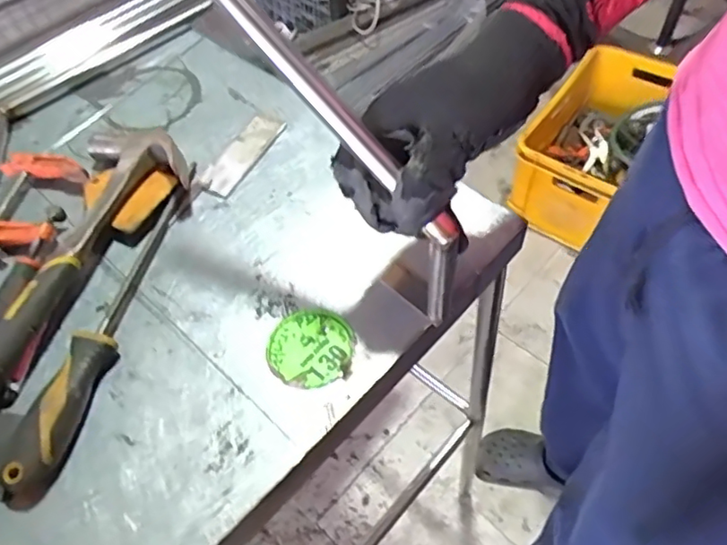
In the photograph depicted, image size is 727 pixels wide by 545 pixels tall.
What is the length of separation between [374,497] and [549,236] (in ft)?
2.62

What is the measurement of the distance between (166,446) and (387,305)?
18.8 centimetres

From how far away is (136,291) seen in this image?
0.48 m

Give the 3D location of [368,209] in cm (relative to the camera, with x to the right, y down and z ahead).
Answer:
(0.3, -4.0, 37.0)

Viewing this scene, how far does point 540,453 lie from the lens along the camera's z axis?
3.912 feet

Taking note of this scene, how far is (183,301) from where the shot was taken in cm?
47.4

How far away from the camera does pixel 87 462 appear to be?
1.308 ft

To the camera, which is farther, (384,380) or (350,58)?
(350,58)

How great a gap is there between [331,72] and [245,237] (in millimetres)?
1780

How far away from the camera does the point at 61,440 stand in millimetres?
393

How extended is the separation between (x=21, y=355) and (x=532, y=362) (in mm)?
1144

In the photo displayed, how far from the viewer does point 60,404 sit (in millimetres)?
396

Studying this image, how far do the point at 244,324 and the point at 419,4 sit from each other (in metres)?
2.26

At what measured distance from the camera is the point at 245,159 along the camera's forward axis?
1.835 ft

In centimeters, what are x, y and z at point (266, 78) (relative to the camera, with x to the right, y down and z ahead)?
(-10.6, -21.3, 63.2)

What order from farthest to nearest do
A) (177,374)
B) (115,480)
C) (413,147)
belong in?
1. (177,374)
2. (115,480)
3. (413,147)

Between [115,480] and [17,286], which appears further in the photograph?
[17,286]

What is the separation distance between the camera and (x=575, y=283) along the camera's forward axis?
0.84 m

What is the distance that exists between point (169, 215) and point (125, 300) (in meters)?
0.09

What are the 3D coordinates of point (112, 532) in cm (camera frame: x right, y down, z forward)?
(-15.9, 16.4, 37.3)

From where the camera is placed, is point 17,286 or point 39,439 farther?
point 17,286

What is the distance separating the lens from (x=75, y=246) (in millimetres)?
477

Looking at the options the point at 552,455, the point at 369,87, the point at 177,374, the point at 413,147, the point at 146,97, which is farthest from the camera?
the point at 369,87
